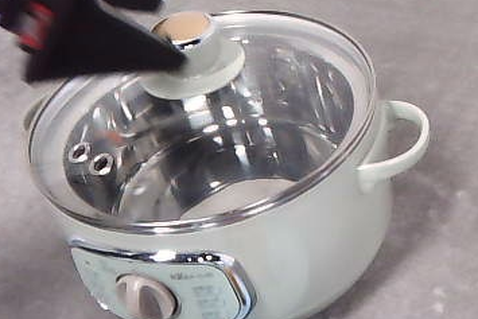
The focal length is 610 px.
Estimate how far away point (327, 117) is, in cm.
46.9
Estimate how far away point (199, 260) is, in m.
0.352
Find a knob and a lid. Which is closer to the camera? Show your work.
Knob: pixel (146, 298), depth ~ 37.0 cm
Lid: pixel (209, 143), depth ~ 51.0 cm
Depths: 37.0 < 51.0
Answer: knob
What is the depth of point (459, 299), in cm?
44.3
